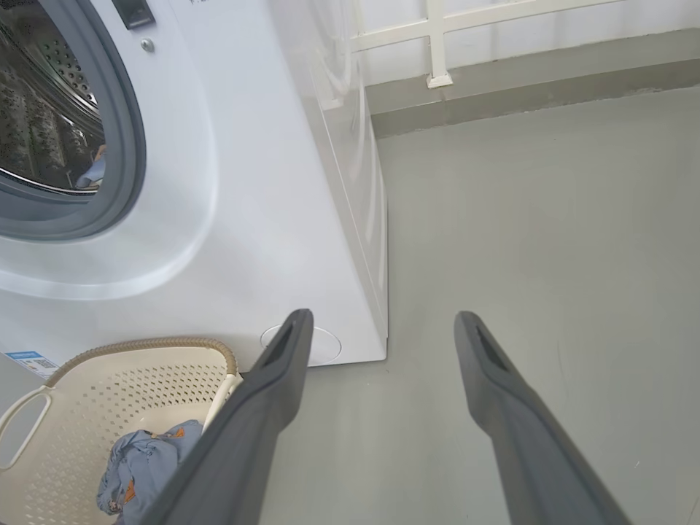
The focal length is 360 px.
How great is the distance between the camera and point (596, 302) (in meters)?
0.483

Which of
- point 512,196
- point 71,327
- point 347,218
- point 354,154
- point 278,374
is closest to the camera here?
point 278,374

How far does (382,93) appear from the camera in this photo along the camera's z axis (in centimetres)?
97.3

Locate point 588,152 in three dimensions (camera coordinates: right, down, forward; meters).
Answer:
(0.497, -0.230, 0.717)

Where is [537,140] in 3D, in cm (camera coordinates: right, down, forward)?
(42.4, -27.8, 79.0)

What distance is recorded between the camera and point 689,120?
2.322 ft

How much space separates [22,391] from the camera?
0.654m

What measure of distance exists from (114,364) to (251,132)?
0.412 metres

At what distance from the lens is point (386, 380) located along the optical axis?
1.610 ft

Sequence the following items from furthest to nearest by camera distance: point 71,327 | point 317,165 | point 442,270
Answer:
point 442,270, point 71,327, point 317,165

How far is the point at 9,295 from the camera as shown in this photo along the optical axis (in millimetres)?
438

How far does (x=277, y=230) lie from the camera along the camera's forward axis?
1.089 ft

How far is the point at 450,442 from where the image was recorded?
0.415 meters

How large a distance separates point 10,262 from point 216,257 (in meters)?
0.265

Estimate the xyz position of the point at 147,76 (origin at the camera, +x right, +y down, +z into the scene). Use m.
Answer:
(-0.144, -0.132, 0.259)

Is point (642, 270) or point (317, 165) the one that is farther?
point (642, 270)

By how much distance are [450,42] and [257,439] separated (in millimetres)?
1131

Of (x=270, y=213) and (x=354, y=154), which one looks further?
(x=354, y=154)

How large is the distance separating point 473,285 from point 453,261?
0.063m

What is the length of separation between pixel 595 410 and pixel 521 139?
62.5cm

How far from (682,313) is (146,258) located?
66.0 centimetres

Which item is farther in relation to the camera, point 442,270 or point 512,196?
point 512,196

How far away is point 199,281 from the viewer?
0.392 metres
